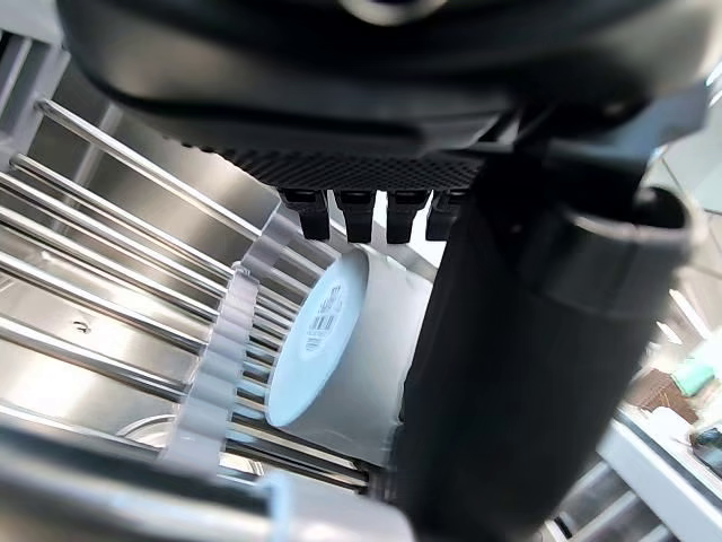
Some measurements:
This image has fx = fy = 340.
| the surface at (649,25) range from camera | 3.6 cm |
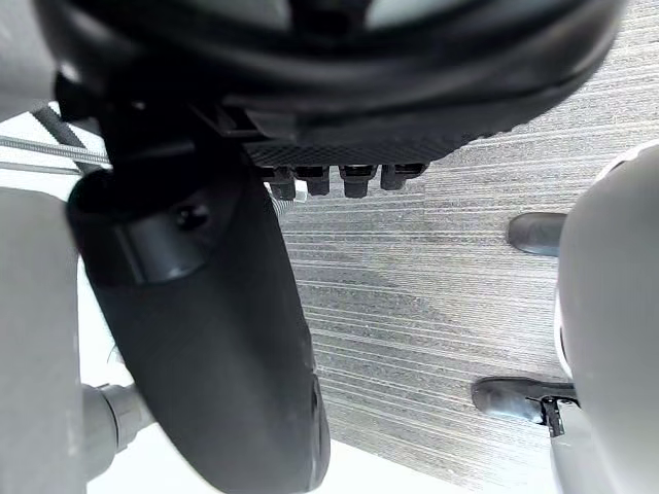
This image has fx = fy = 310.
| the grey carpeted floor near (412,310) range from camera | 62.8 cm |
